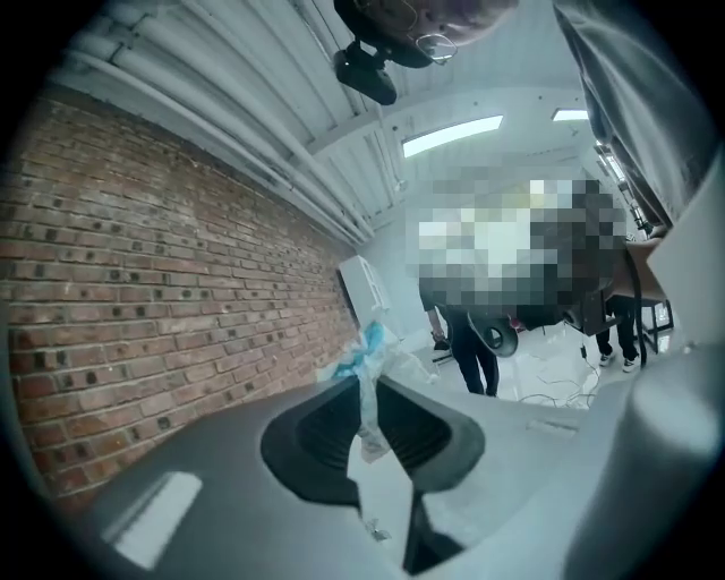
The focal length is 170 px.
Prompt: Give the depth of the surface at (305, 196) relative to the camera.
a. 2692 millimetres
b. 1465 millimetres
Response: b

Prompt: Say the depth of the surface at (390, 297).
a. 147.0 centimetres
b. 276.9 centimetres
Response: b

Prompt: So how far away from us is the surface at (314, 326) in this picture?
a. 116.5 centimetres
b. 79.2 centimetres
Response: a

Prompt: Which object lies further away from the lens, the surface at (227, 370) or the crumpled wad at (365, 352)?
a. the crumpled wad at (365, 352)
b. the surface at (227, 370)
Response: b

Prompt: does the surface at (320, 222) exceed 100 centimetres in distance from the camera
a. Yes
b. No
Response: a

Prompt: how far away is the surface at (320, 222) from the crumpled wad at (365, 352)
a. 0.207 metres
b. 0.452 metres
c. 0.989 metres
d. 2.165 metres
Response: d

